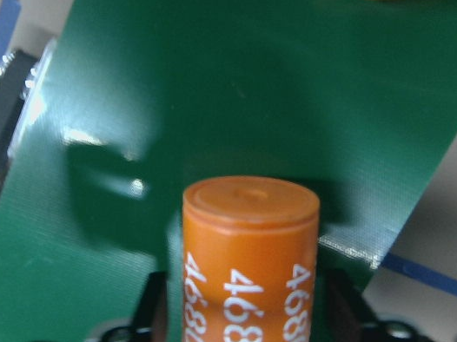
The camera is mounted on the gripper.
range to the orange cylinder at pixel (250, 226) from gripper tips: 2.2 in
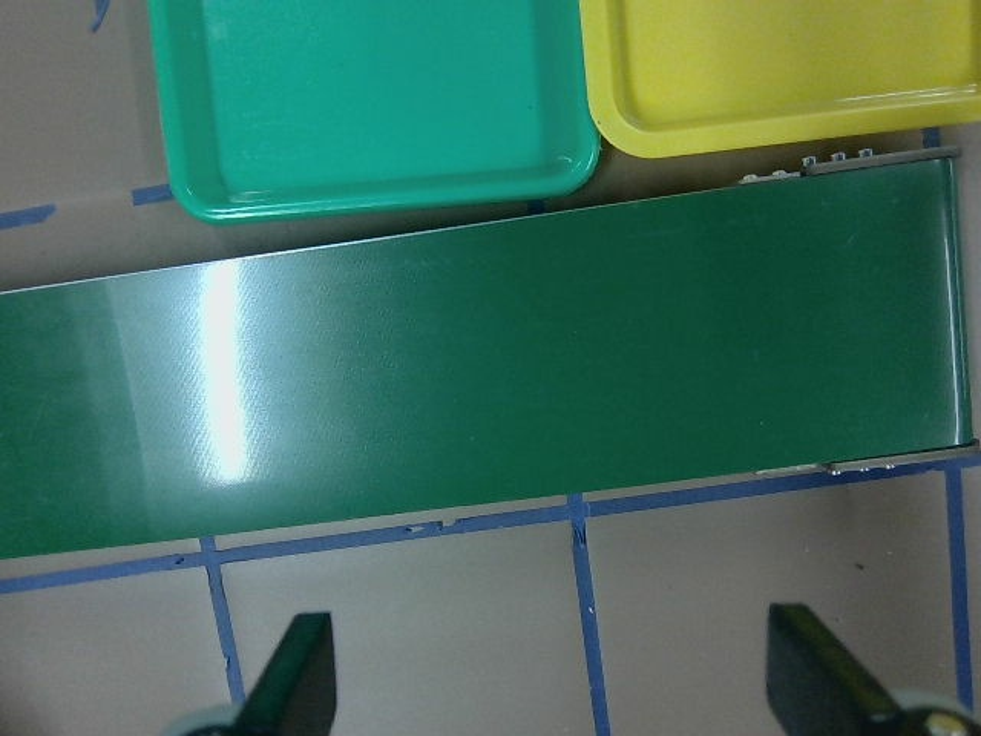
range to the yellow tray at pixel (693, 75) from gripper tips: 14.3 in
